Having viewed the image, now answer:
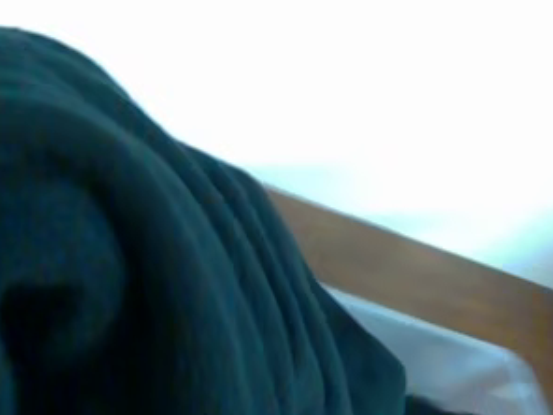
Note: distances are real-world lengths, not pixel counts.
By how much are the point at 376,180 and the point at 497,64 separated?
0.186 metres

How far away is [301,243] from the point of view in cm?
69.1

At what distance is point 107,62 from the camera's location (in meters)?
0.533

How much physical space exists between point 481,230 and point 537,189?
0.095 meters

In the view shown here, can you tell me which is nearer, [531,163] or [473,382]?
[473,382]

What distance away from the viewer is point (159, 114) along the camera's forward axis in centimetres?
59.3

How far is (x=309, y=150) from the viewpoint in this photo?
0.669 m

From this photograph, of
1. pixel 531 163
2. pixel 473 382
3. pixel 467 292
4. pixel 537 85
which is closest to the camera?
pixel 473 382

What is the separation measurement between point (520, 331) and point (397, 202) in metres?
0.296

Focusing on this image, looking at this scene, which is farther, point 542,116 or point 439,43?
point 542,116

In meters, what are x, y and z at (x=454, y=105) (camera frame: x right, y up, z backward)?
(0.184, 0.105, -0.652)

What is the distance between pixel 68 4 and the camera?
48.4cm

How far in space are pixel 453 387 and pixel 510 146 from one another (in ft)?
1.028

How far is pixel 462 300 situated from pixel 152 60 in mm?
537

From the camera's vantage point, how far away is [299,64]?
57.4 centimetres

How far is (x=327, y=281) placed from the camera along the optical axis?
26.77 inches

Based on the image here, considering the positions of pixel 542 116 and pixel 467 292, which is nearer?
pixel 542 116

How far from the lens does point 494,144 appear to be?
71.4 centimetres

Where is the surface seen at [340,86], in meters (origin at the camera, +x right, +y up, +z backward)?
(0.061, 0.117, -0.606)

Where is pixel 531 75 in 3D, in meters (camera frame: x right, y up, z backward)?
(0.256, 0.132, -0.637)

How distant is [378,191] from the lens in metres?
0.749

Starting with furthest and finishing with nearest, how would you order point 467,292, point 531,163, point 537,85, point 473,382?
point 467,292 → point 531,163 → point 537,85 → point 473,382
